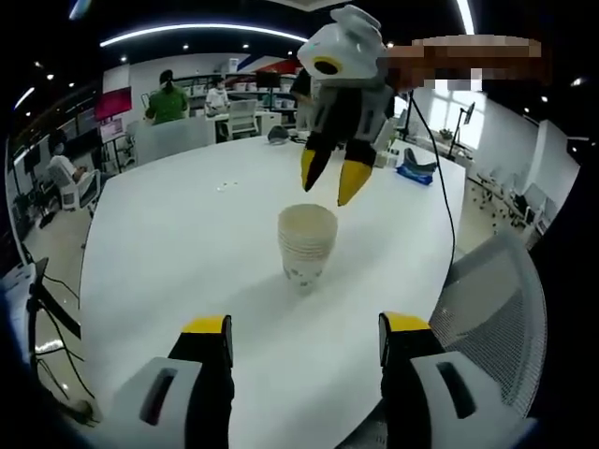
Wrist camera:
Q1. I'm curious how wide the cup seen at x=306, y=224 is.
A1. Probably around 6.7 centimetres.

Q2. Give me the depth of the cup seen at x=306, y=224.
A2. That's 24.6 centimetres.

